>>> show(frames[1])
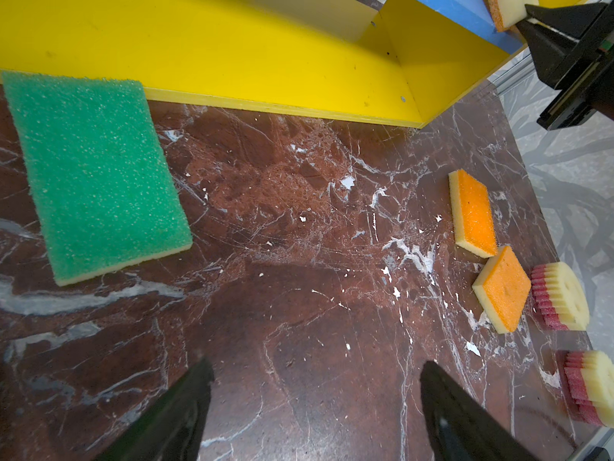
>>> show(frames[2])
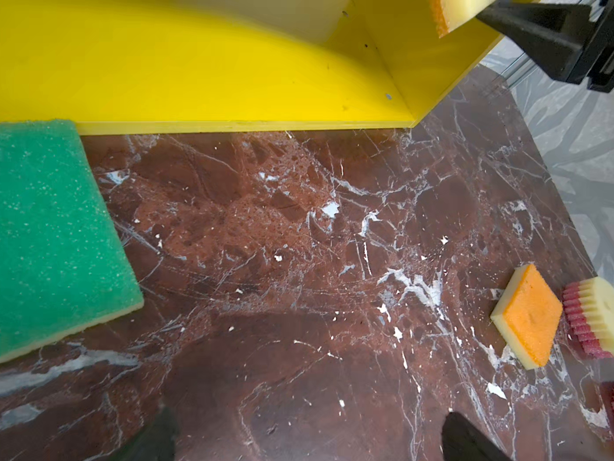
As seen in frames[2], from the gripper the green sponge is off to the left.
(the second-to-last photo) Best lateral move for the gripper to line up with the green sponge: left.
